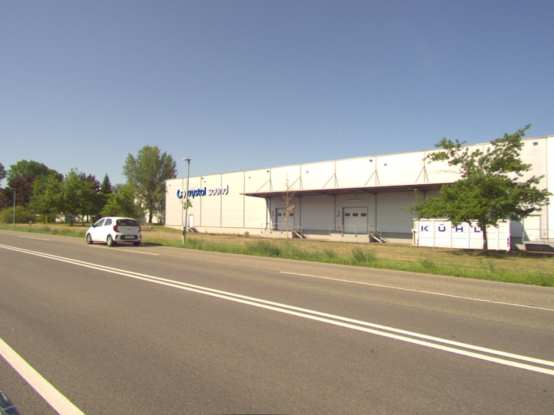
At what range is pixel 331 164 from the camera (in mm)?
42379

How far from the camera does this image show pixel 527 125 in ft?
51.7

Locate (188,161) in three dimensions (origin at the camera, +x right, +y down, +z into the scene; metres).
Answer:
(-5.88, -2.98, 22.45)

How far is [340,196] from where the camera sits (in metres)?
41.6

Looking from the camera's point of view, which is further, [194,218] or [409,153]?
[194,218]

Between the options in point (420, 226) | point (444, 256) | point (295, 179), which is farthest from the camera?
point (295, 179)

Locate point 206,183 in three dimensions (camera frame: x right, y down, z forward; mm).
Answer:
(-11635, -3907, 56372)

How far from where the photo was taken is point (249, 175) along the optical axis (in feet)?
166

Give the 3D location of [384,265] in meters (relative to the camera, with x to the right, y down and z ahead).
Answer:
(3.37, 1.79, 11.14)

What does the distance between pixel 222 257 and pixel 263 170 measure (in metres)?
35.8

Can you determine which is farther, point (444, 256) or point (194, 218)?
point (194, 218)

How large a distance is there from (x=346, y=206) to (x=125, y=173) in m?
53.3

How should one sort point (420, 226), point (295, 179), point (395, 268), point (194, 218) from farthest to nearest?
point (194, 218)
point (295, 179)
point (420, 226)
point (395, 268)

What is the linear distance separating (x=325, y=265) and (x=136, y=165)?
7359 cm

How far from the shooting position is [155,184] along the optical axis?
252ft

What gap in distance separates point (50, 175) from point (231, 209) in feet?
85.2

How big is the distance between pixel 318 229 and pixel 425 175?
44.4ft

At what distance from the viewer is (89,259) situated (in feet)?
35.9

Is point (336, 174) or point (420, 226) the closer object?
point (420, 226)

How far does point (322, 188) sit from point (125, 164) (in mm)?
52043

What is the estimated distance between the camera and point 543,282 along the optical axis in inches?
342

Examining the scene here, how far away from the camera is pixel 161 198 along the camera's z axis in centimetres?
7304

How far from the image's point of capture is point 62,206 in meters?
48.5
